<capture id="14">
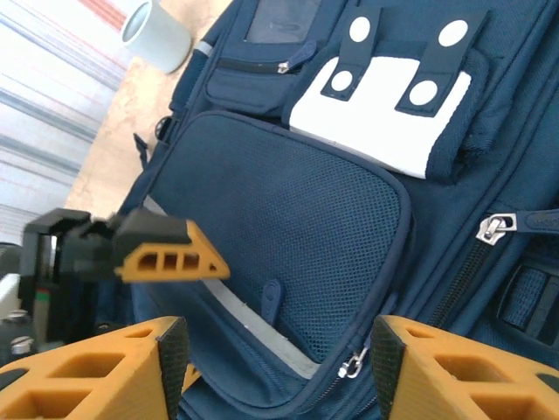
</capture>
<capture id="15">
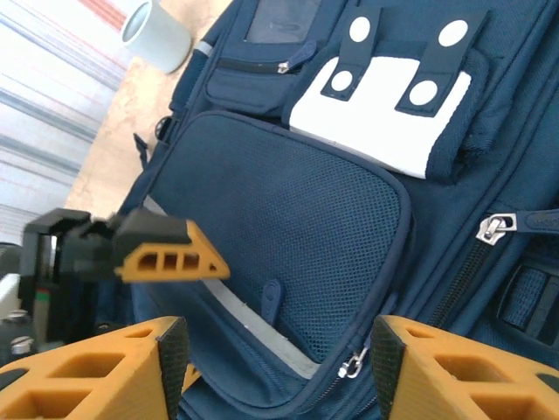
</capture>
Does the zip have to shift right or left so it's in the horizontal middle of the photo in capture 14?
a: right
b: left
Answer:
b
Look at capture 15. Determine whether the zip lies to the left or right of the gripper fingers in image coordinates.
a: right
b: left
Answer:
a
